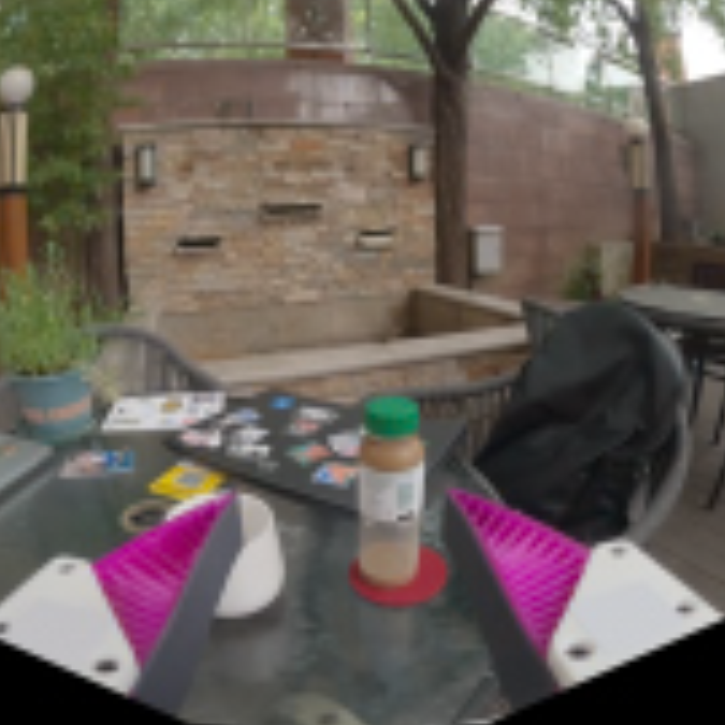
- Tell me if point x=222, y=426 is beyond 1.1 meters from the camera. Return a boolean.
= false
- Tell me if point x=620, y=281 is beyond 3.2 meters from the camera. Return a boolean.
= true
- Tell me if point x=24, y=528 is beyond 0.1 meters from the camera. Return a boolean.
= true
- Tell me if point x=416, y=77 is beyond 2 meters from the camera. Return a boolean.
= true
